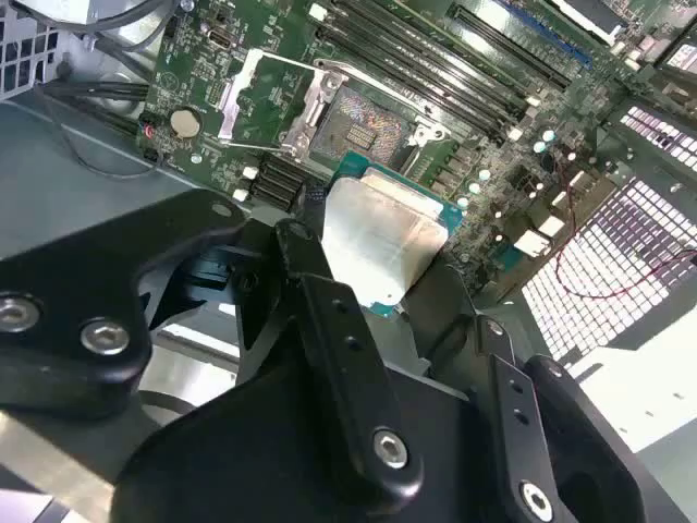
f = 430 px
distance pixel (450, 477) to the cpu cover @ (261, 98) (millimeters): 278
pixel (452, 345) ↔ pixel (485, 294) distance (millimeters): 256
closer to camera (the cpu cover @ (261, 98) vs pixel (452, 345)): pixel (452, 345)
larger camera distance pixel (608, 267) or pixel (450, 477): pixel (608, 267)
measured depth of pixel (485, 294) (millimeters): 361
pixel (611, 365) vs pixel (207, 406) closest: pixel (207, 406)
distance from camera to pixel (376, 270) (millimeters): 152
